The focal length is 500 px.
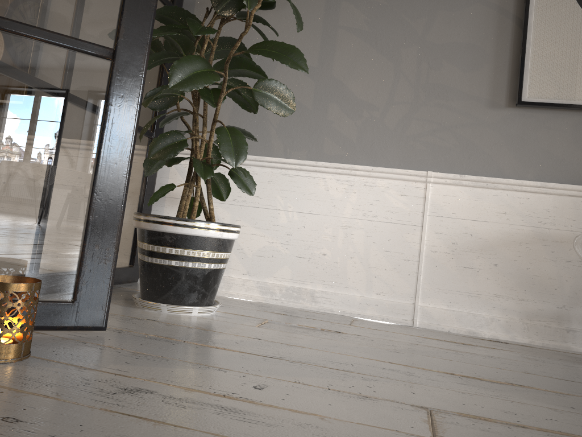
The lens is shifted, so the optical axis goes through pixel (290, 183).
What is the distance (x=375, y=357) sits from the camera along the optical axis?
4.28 ft

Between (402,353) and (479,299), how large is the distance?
66 centimetres

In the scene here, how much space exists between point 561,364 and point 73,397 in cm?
139

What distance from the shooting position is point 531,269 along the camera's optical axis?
1.87 meters

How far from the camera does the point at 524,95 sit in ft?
6.34

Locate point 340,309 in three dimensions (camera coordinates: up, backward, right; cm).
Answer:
(-50, -198, 19)

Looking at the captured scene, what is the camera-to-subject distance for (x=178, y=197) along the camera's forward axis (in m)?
2.21

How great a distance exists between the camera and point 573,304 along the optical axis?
183cm

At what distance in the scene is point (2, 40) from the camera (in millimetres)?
1085

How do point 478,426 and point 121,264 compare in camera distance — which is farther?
point 121,264

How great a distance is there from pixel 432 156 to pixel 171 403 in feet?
4.90

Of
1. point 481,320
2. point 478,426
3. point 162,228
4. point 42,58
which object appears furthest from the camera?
point 481,320

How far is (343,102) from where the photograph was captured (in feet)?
6.91

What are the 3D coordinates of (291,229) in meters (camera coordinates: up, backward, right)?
(-0.19, -2.09, 0.00)

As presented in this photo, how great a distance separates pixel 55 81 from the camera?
3.74ft

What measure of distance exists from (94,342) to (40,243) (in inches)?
9.8

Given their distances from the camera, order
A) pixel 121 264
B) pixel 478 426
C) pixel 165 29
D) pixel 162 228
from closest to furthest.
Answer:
pixel 478 426
pixel 162 228
pixel 165 29
pixel 121 264

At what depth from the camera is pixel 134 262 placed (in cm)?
213

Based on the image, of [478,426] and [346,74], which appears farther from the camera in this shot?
[346,74]

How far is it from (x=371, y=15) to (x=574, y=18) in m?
0.78

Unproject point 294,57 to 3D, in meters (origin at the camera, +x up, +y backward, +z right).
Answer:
(0.36, -1.42, 0.01)

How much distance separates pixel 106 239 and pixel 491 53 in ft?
5.31

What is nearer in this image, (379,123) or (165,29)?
(165,29)
